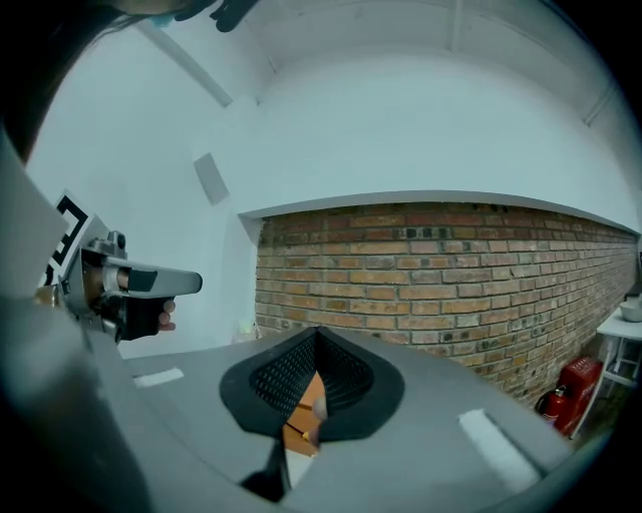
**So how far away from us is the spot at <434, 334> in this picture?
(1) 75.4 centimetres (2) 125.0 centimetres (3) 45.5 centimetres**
3

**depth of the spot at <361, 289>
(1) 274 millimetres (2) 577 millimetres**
2

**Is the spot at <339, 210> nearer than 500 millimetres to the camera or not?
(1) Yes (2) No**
2

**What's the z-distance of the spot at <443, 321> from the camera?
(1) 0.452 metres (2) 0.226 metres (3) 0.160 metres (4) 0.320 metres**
1

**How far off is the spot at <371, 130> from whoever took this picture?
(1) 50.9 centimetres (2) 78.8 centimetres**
1

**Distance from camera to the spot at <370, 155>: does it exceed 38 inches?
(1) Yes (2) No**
2

